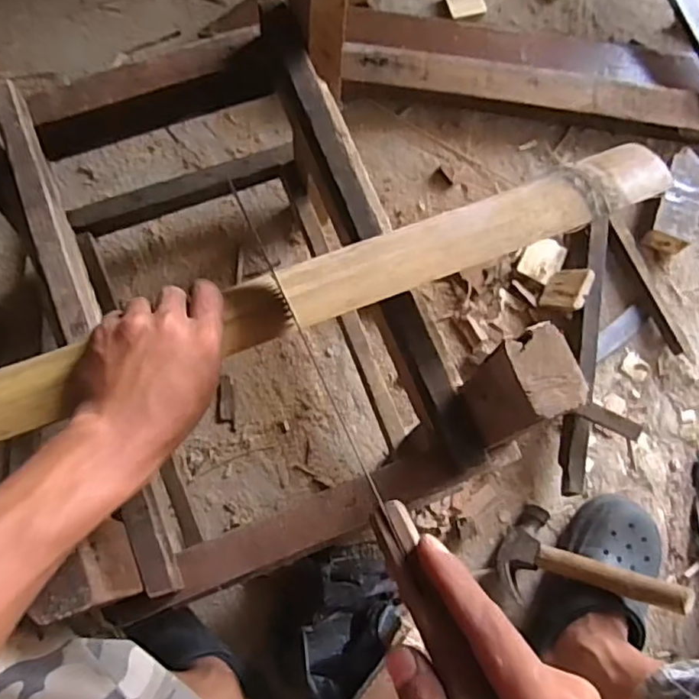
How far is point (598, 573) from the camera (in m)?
0.676
